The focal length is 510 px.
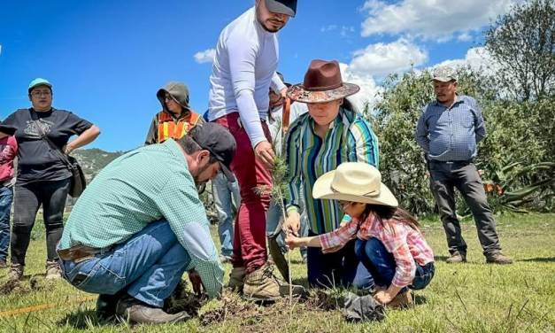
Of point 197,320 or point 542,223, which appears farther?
point 542,223

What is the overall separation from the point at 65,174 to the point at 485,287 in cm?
463

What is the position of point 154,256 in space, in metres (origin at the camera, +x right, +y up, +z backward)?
(-0.72, -0.52, -3.01)

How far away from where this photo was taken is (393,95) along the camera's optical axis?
15.5 meters

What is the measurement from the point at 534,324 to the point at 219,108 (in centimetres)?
249

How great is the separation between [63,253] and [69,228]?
0.14 m

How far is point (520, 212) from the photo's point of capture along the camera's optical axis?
15477 mm

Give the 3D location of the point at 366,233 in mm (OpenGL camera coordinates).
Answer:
(591, -446, -3436)

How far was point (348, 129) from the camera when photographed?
12.7ft

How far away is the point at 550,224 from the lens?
12.9 m

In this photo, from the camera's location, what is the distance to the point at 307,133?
4.04 meters

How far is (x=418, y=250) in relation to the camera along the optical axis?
341 centimetres

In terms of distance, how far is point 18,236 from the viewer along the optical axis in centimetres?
576

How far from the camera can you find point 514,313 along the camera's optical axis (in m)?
2.93

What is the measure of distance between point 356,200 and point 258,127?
2.79ft

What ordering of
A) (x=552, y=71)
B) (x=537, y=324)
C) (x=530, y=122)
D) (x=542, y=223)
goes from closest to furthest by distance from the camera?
(x=537, y=324) < (x=542, y=223) < (x=530, y=122) < (x=552, y=71)

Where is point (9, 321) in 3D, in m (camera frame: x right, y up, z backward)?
(-1.60, -0.93, -3.07)

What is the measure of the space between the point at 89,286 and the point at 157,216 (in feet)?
1.83

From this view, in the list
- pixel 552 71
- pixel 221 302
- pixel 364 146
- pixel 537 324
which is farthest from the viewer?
pixel 552 71

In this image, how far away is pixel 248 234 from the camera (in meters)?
3.73

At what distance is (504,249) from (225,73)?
6.27 meters

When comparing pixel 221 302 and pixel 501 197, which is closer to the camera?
pixel 221 302

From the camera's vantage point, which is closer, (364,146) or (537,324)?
(537,324)
